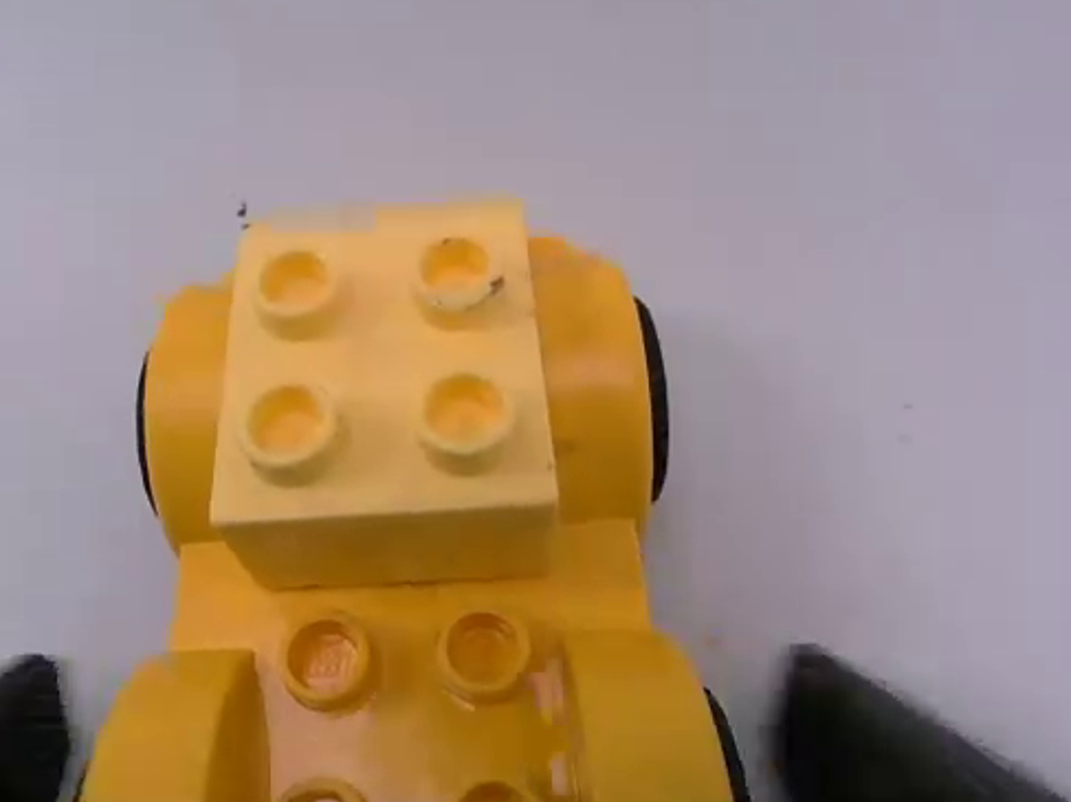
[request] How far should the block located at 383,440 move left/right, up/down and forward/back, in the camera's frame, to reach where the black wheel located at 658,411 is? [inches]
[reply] 1.2 inches to the right, 0.1 inches up and 0.7 inches forward.
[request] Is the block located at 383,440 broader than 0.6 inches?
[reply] Yep.
